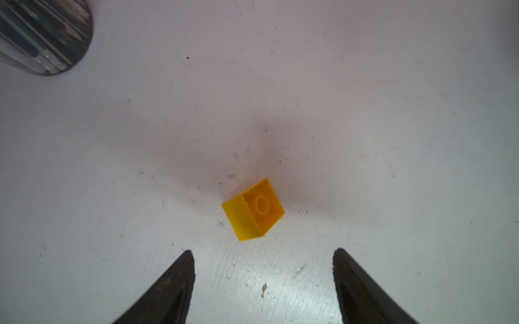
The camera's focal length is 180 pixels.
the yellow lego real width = 4.1 cm
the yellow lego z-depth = 13.2 cm
